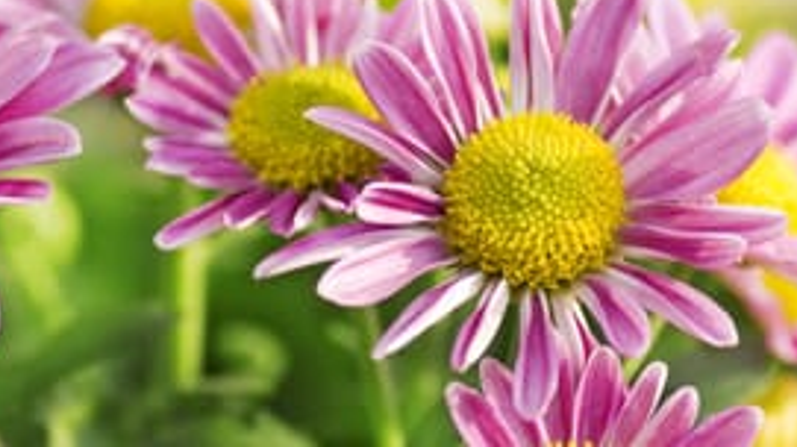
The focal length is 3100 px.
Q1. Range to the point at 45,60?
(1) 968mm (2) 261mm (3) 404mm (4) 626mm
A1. (2)

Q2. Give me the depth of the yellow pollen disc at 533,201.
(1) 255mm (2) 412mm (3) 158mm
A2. (1)

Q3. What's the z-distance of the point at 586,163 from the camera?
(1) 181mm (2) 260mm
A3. (2)

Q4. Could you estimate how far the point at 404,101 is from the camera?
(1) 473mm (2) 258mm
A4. (2)

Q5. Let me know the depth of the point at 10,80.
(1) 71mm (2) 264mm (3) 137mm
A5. (2)

